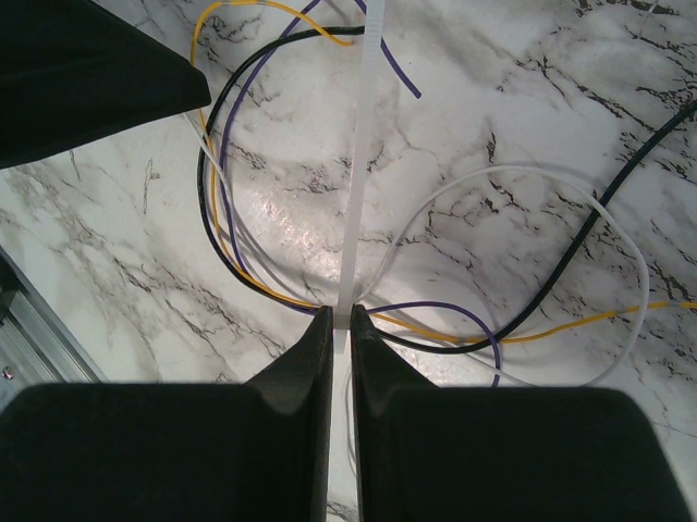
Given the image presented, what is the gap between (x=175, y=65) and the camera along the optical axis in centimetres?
15.6

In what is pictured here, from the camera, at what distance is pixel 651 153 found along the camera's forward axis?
0.135 metres

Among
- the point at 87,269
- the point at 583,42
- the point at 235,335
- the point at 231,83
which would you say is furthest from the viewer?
the point at 87,269

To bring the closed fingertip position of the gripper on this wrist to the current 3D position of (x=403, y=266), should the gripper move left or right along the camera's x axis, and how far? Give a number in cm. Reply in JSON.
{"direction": "right", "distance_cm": 2.7}

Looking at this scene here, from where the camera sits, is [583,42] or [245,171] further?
[245,171]

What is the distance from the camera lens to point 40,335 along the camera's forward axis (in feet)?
0.936

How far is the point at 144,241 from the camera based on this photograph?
0.226m

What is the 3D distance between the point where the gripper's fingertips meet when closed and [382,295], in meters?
0.038

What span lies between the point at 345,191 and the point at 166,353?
143 millimetres

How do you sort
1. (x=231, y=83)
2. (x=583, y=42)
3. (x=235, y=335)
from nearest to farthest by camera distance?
(x=583, y=42) → (x=231, y=83) → (x=235, y=335)

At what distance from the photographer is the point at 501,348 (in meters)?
0.167

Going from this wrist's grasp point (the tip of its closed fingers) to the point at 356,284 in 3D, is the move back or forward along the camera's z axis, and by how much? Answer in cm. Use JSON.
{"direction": "forward", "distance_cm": 3.6}

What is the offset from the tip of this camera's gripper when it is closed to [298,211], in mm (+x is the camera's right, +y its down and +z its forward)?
(-17, -41, 39)

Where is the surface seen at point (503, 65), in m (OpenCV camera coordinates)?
(0.052, -0.068, 0.146)

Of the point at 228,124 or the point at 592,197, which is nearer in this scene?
the point at 592,197

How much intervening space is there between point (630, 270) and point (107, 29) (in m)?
0.193

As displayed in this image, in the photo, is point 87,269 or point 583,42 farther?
point 87,269

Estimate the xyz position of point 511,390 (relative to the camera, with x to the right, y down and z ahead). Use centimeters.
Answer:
(1.3, 1.0, 3.4)

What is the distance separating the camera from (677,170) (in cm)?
13.4

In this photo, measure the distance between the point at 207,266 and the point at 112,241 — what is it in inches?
2.60

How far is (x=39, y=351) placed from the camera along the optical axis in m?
0.290

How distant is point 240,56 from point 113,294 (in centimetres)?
15.2

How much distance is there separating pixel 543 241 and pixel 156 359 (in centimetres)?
21.1

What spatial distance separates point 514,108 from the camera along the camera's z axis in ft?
0.483

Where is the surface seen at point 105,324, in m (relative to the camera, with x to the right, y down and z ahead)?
(-0.146, 0.037, 0.253)

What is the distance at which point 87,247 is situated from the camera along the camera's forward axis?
244 mm

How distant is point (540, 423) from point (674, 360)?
0.150 meters
